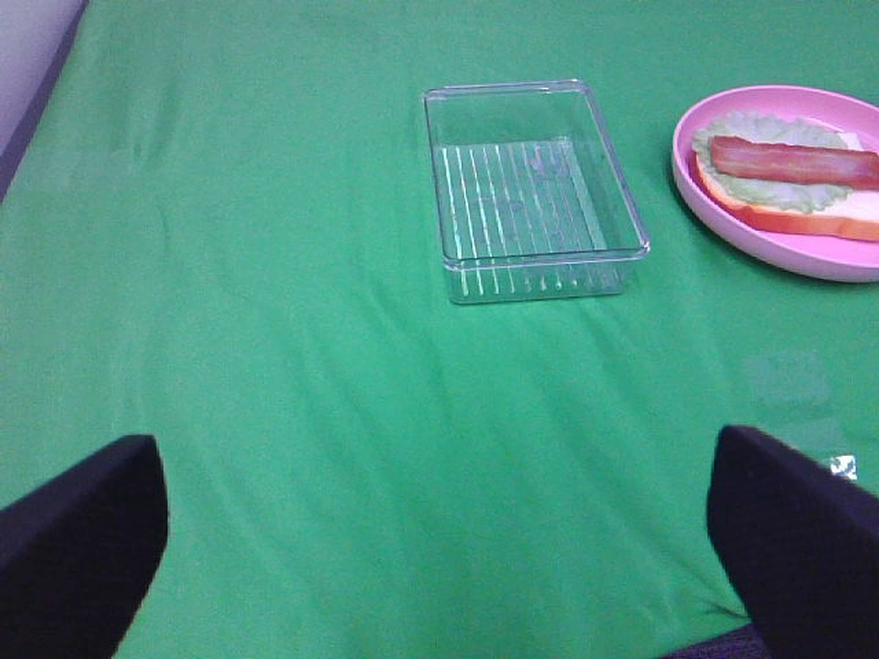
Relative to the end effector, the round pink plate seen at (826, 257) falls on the right.
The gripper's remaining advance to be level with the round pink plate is 326 mm.
